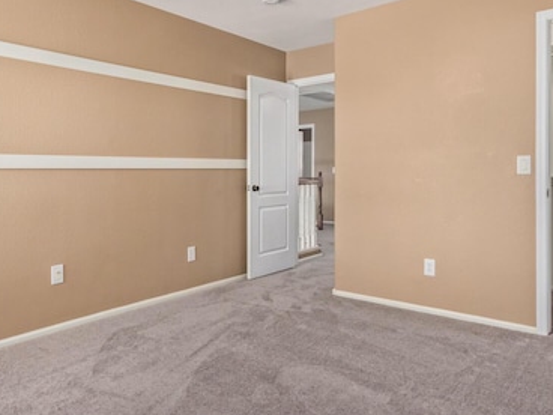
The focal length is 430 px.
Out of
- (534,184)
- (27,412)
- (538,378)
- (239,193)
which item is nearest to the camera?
(27,412)

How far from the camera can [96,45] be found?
3061 mm

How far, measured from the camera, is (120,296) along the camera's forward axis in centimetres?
336

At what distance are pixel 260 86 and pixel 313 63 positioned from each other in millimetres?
768

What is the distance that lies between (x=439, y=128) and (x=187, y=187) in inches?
84.3

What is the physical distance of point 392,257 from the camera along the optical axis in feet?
12.0

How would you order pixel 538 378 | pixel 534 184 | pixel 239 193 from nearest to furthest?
pixel 538 378, pixel 534 184, pixel 239 193

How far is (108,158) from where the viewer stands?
10.5 feet

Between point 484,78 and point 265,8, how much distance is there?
1775 millimetres

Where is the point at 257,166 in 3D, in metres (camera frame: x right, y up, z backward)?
(-0.20, 0.43, -4.36)

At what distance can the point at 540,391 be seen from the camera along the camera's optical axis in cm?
232

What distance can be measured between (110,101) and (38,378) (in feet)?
6.35

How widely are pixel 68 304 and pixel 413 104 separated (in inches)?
118

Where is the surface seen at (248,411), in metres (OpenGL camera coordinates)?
(-0.14, -0.92, -2.05)

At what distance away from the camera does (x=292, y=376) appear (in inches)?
94.0

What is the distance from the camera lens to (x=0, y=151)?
2.60 metres

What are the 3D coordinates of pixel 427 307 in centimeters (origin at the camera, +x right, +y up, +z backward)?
(115, -75, -351)

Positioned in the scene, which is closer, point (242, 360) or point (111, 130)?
point (242, 360)

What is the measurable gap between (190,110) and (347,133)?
1.42 metres

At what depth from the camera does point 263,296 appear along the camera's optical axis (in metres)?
3.84

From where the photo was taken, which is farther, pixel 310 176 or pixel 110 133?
pixel 310 176

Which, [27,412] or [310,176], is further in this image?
[310,176]

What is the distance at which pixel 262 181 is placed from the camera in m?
4.43
